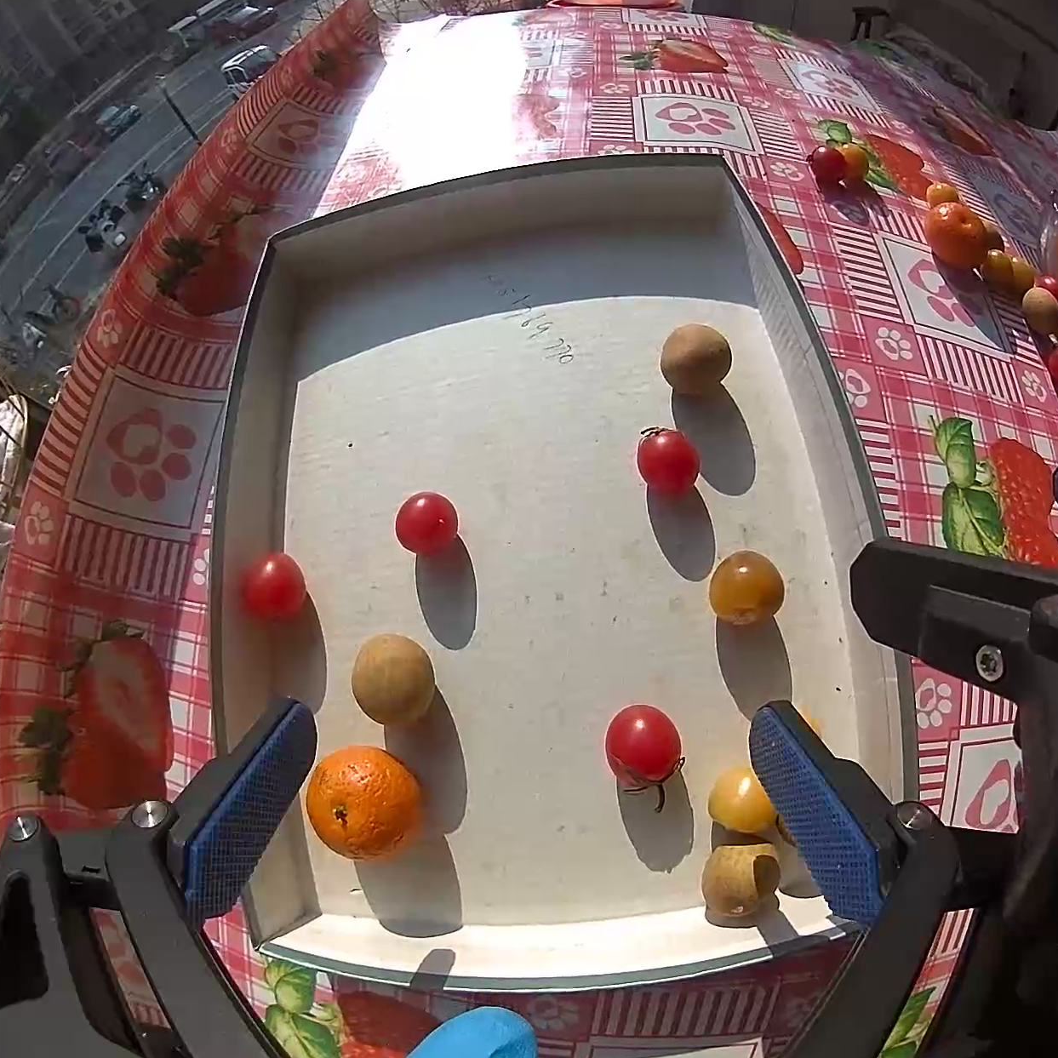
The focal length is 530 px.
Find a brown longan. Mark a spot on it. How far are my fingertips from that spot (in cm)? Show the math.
Where the fingertips would meet: at (529, 688), depth ≈ 13.1 cm
Brown longan: at (394, 678), depth ≈ 14.5 cm
Ahead = object depth − fingertip depth = 14.5 − 13.1 = 1.4 cm
Right of the fingertips ≈ -3.9 cm
Down from the fingertips ≈ 0.2 cm
Total distance = √(ahead² + right² + down²) = √(1.4² + (-3.9)² + 0.2²) = 4.1 cm
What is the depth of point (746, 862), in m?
0.123
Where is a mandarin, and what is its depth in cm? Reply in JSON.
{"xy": [364, 802], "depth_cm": 13.2}
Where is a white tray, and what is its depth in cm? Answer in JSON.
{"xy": [554, 537], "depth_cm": 17.1}
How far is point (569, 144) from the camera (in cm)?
22.9
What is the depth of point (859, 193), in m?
0.201
